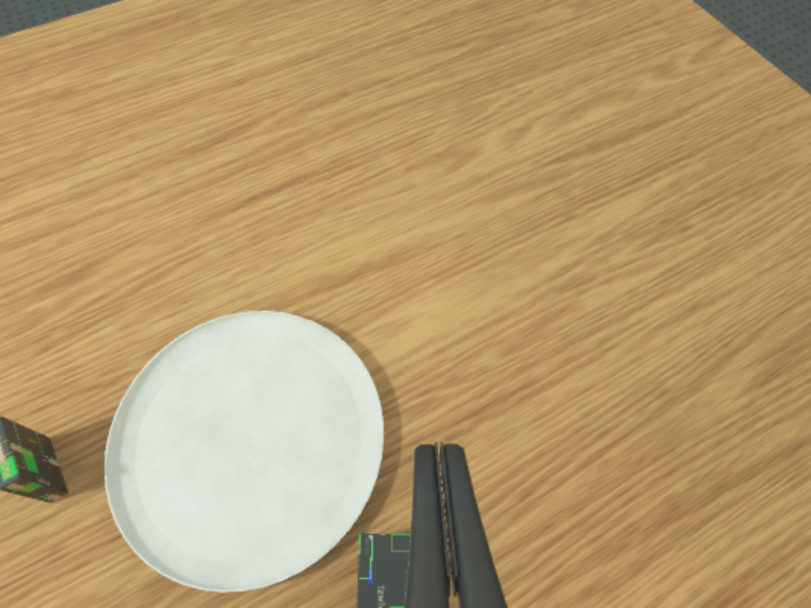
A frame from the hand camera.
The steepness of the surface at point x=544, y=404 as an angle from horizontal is 0 deg.
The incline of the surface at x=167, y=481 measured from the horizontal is 0 deg.
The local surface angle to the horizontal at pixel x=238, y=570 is 20 deg.
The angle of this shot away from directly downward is 26 deg.
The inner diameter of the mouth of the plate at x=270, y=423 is 19.3cm.
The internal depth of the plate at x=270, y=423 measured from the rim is 1.1cm.
